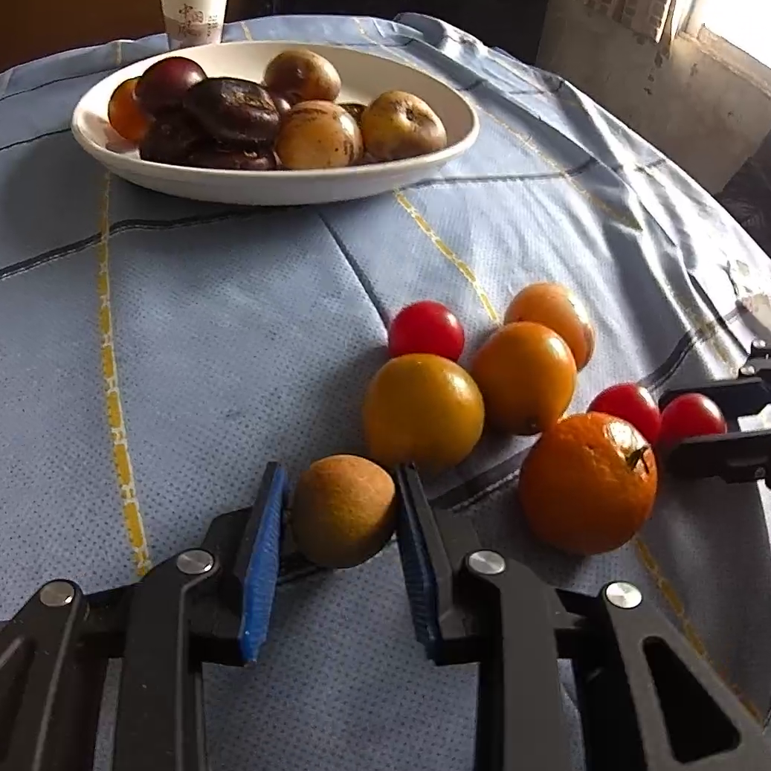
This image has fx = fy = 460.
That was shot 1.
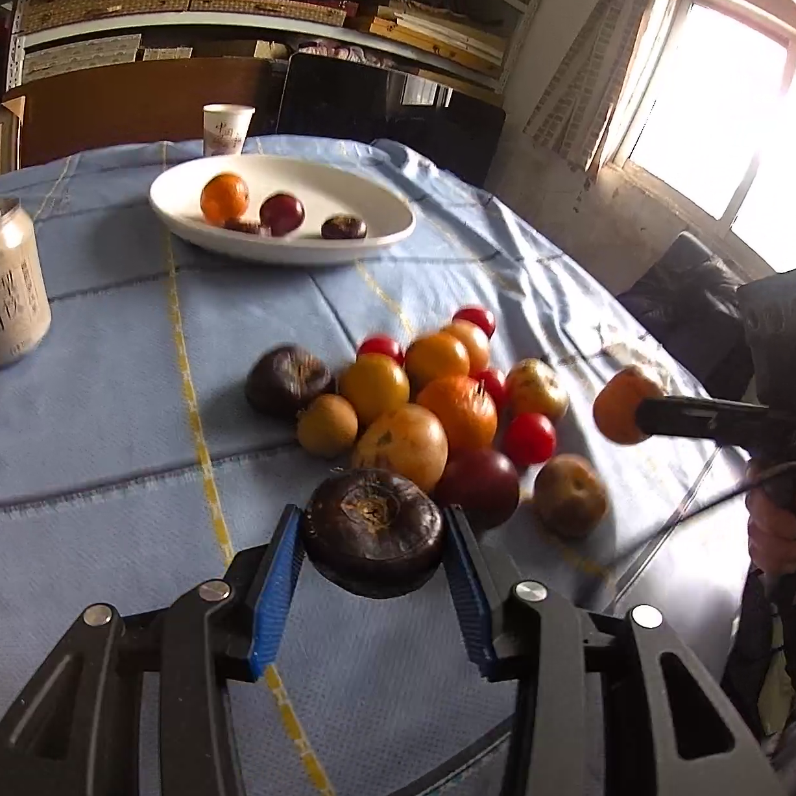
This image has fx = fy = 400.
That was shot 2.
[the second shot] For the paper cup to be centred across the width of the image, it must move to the right.
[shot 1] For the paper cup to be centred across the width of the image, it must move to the right.
